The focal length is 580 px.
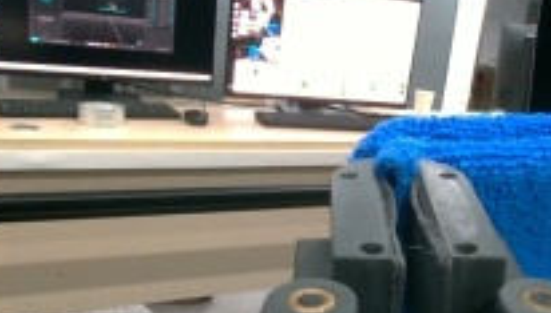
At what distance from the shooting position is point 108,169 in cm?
127.1

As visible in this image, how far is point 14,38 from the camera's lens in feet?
5.007

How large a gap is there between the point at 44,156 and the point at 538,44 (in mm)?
1150

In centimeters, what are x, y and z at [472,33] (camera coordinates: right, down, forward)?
(164.7, -102.8, 473.9)

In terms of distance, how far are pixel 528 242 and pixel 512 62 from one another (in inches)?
95.64

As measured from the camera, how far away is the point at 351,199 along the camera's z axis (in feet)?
0.302

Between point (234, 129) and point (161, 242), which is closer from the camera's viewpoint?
point (161, 242)

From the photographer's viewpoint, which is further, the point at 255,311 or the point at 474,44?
the point at 474,44

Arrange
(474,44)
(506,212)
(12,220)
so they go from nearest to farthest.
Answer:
(506,212)
(12,220)
(474,44)

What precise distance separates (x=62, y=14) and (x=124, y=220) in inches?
22.73

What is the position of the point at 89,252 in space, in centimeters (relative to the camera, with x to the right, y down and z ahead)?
(-41.5, 21.9, 135.3)

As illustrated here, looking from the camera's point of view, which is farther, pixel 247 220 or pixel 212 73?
pixel 212 73

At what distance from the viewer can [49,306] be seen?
1.346 meters

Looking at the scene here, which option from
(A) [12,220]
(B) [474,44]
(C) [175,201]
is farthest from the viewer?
(B) [474,44]

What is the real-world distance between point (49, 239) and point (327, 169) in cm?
66.0

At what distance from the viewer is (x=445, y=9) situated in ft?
15.119

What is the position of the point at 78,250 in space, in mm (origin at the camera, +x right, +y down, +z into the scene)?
(-435, 211, 1343)

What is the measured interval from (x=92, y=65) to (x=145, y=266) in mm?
571

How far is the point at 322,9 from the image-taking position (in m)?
1.755

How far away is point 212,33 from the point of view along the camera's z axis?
1722 mm

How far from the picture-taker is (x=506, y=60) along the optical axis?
236.1 centimetres

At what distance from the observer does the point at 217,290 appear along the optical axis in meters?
1.512

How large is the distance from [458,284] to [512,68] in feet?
8.098
